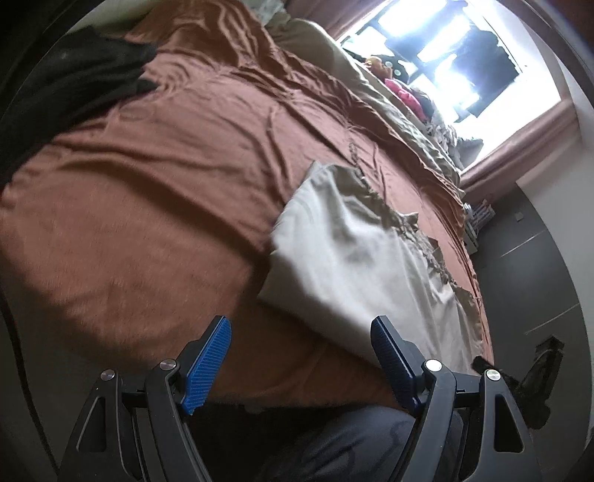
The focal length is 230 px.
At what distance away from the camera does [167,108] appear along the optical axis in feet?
0.75

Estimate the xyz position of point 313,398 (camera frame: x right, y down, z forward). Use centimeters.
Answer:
(1.3, 12.7, 17.7)

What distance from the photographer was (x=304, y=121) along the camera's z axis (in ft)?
1.50

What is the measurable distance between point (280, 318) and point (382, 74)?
6.767 feet

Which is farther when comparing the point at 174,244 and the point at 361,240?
the point at 361,240

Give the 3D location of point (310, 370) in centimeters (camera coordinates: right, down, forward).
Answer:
(1.0, 10.1, 18.5)

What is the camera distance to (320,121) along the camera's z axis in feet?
1.79

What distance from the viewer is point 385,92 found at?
49.32 inches

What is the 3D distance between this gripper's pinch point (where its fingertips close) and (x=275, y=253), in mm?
60

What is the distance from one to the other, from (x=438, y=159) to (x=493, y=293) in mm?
1198

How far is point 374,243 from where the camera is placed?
0.35 metres

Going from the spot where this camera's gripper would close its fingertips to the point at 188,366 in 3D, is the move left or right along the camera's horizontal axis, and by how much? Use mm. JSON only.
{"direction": "left", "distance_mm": 41}

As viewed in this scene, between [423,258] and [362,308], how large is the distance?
298 millimetres

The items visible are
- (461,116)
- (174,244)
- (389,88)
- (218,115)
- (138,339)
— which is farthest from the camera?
(461,116)

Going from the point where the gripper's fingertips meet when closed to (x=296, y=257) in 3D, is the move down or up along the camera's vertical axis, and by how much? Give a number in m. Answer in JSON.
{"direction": "up", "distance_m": 0.034}

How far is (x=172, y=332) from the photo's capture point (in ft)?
0.45

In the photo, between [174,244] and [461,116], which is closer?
[174,244]

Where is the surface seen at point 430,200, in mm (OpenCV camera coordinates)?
(568, -245, 850)

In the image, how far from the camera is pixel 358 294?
251 millimetres

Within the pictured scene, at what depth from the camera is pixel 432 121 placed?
4.563ft

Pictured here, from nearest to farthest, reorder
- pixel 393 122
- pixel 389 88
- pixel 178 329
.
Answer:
pixel 178 329, pixel 393 122, pixel 389 88

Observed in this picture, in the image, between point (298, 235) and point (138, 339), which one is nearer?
point (138, 339)

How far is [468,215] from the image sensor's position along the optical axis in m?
1.43

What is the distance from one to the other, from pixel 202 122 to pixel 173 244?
0.666 feet

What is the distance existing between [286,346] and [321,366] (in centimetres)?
4.1

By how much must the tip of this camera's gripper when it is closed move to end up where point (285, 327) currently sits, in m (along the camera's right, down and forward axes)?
(-0.012, 0.028, 0.064)

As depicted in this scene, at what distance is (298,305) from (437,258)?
1.565ft
